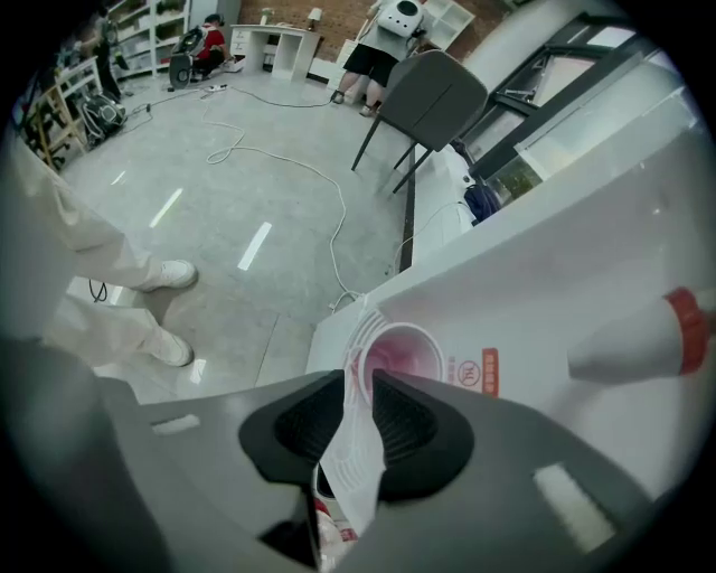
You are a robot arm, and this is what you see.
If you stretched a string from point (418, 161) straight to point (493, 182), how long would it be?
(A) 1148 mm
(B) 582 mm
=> B
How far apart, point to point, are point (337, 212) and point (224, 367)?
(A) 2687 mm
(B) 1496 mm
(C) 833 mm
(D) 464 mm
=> C
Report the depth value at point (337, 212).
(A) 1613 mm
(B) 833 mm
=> B
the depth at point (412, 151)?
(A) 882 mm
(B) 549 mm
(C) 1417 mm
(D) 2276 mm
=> C
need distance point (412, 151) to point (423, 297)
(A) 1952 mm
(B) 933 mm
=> A
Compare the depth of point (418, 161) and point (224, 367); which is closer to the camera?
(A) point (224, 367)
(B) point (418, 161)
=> A
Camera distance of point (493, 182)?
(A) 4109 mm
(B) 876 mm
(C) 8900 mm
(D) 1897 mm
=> B
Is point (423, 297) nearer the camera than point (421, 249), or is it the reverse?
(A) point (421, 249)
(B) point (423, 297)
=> B
